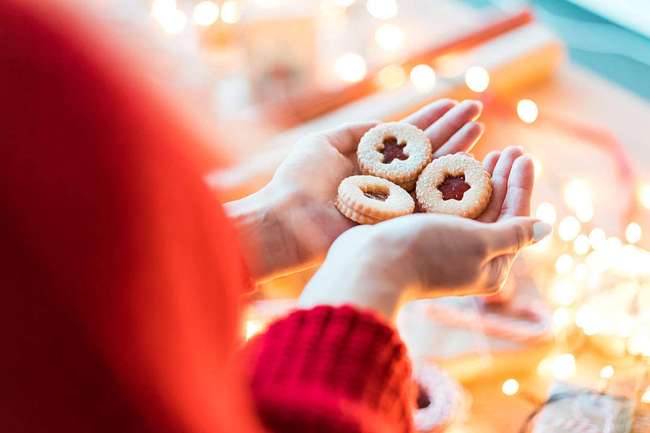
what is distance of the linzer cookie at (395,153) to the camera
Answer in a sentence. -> From the lens, the linzer cookie at (395,153) is about 60.0 cm away.
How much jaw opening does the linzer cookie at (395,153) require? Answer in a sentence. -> The real-world width of the linzer cookie at (395,153) is close to 5.3 cm.
